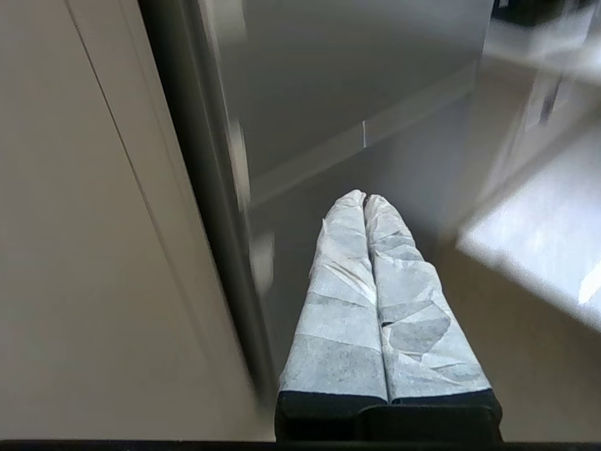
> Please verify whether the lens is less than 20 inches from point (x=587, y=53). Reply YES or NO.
NO
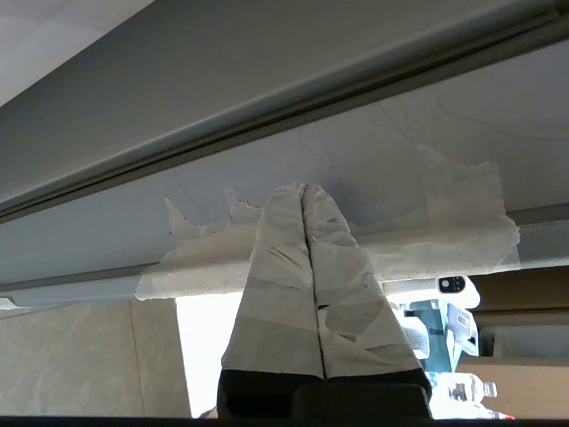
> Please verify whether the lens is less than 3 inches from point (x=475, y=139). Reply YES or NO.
NO
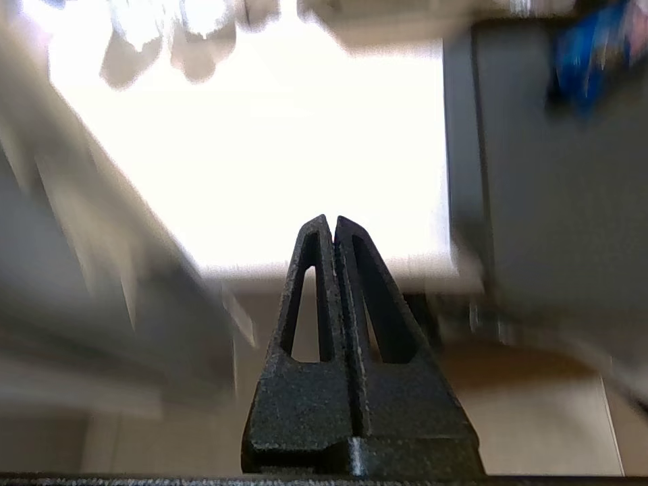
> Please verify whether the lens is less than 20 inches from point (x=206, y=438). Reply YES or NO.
NO
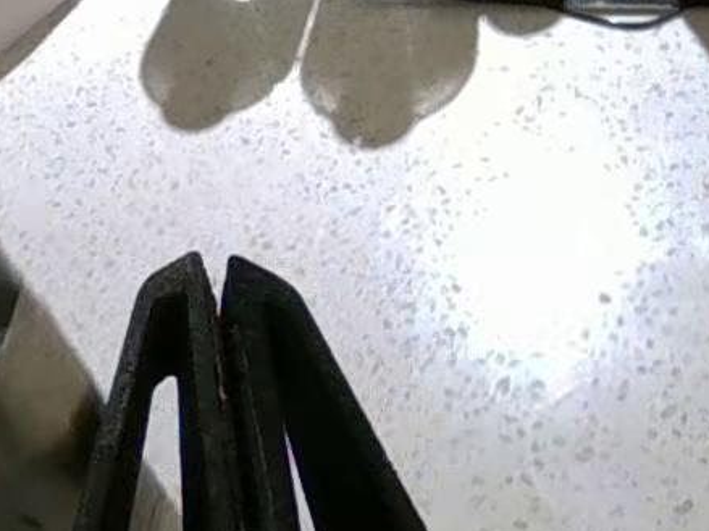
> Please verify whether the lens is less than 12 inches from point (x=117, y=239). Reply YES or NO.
NO
